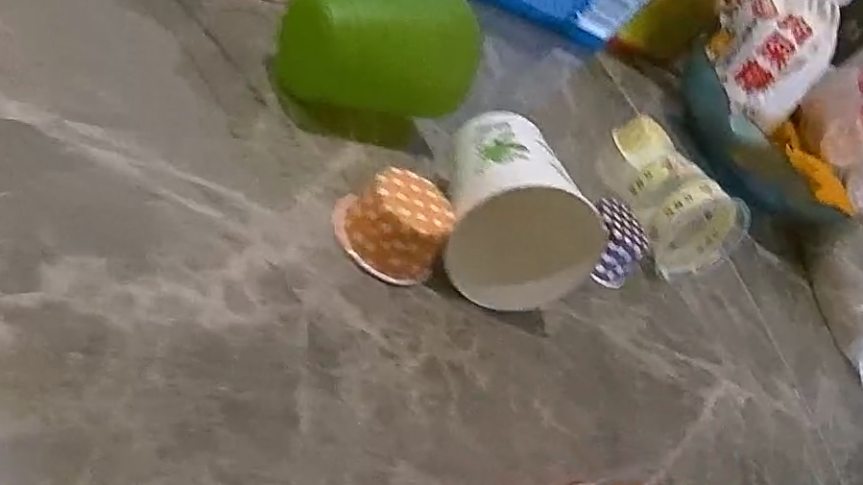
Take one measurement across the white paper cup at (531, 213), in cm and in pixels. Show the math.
True size ≈ 6.4 cm
Opposite edges: (453, 207), (603, 219)
Size in the image = sqrt((603 - 453)^2 + (219 - 207)^2) = 150 px
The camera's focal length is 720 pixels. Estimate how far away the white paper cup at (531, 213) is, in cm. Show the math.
Distance from the camera = focal length * true size / size in the image = 720 * 6.4 / 150 = 30.7 cm
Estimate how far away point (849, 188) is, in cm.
60.7
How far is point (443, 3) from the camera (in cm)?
32.2
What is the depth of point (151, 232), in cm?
24.3
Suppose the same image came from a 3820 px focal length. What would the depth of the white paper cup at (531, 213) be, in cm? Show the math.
Distance from the camera = focal length * true size / size in the image = 3820 * 6.4 / 150 = 163.0 cm
